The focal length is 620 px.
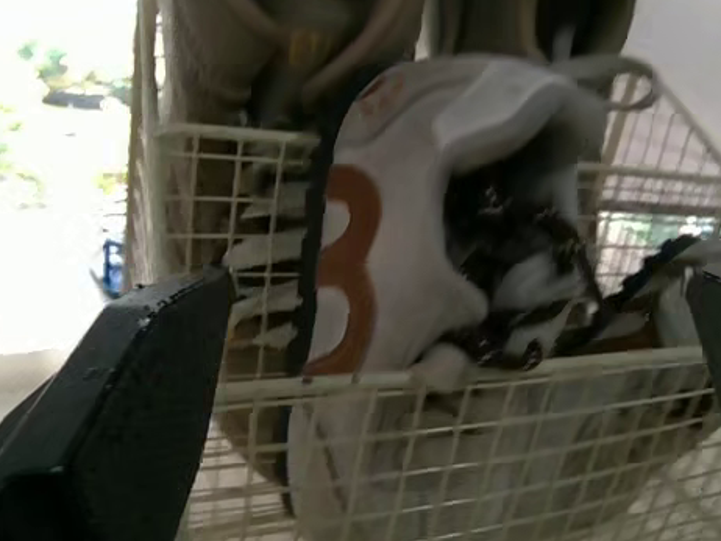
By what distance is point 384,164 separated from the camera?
155 mm

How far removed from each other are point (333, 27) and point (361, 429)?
4.79 inches

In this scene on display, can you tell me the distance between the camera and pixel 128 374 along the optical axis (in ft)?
0.219

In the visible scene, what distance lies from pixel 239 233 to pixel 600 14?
6.17 inches

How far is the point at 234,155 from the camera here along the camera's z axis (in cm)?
19.6

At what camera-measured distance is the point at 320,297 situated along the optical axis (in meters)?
0.165

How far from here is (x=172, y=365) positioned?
3.01 inches

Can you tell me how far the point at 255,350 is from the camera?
234 mm

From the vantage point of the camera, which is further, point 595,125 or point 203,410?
point 595,125

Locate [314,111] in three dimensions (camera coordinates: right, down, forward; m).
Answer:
(-0.015, -0.051, 0.196)

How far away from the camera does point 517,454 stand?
0.669 ft

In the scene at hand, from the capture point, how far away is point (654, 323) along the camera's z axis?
21.7 cm

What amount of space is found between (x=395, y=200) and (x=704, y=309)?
7.6 cm

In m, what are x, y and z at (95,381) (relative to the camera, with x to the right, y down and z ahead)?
(-0.027, 0.011, 0.066)

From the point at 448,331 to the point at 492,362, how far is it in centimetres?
1.4

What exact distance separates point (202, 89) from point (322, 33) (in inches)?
1.60

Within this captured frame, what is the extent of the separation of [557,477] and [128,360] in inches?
7.43

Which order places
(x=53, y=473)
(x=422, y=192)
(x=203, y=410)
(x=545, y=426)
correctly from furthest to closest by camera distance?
(x=545, y=426), (x=422, y=192), (x=203, y=410), (x=53, y=473)

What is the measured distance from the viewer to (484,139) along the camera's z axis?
14.4cm

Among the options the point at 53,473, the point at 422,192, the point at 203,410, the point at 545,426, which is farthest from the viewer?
the point at 545,426

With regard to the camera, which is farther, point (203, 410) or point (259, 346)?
point (259, 346)

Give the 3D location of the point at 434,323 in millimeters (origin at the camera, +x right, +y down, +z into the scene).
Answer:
(18, 13, 151)

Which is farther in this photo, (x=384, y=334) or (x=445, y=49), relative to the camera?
(x=445, y=49)
